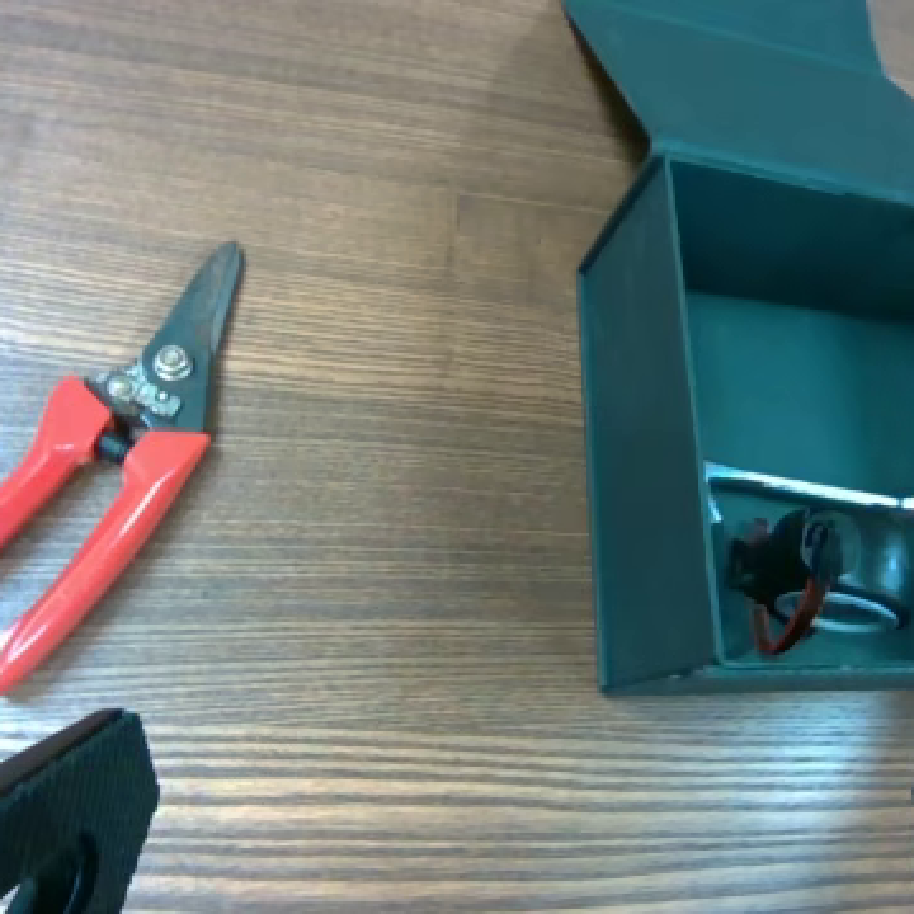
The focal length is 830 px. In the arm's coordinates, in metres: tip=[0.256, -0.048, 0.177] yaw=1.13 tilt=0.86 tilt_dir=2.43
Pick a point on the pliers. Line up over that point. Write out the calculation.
Pliers: at (125, 417)
Where the gripper would land: (360, 764)
Gap right in the image: about -0.087 m
Gap up in the image: about 0.106 m
Image right, in the arm's axes = (cos(yaw), sin(yaw)) = (cos(1.13), sin(1.13)) = (0.427, 0.904)
Image up, in the arm's axes = (-sin(yaw), cos(yaw)) = (-0.904, 0.427)
Move = gap right * image right + gap up * image up = -0.087 * (0.427, 0.904) + 0.106 * (-0.904, 0.427) = (-0.133, -0.033) m
Target = tip + move = (0.256, -0.048) + (-0.133, -0.033) = (0.123, -0.081) m
Length of the move = sqrt((-0.133)^2 + (-0.033)^2) = 0.137 m
Lined up before the move (within 0.02 m)? 0.137 >= 0.02, so no
